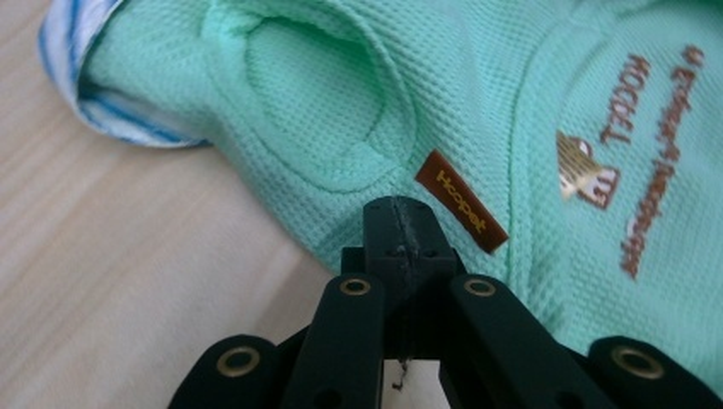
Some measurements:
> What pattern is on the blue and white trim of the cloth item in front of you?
The trim has blue stripes on a white background.
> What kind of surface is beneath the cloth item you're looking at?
A pale, wood-grain surface
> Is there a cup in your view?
No, there isn't one.
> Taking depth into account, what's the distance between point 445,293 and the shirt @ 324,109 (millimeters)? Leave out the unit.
60
